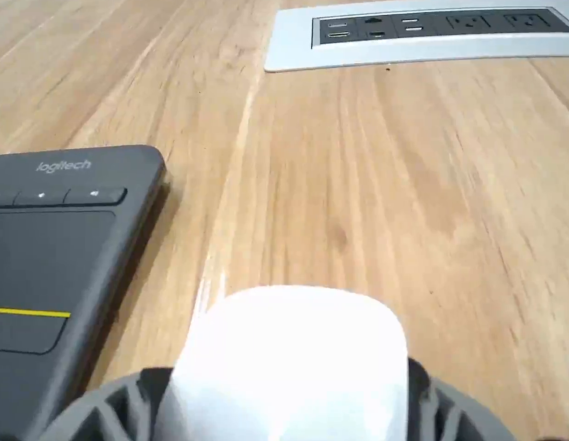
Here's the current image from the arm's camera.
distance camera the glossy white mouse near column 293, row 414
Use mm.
Approximately 98 mm.
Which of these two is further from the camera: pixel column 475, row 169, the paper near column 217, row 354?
Can't see any paper.
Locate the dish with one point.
No dish visible.
